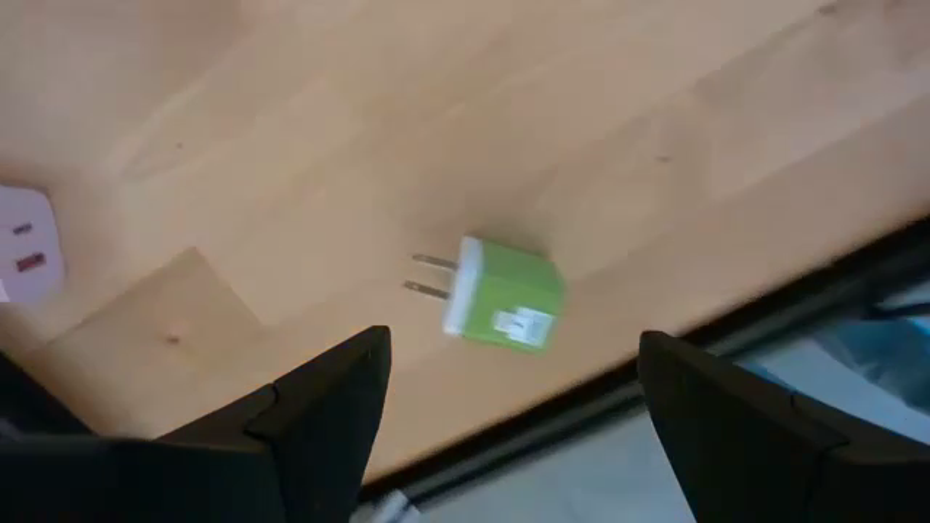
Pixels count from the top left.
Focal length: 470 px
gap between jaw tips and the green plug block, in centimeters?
5.8 cm
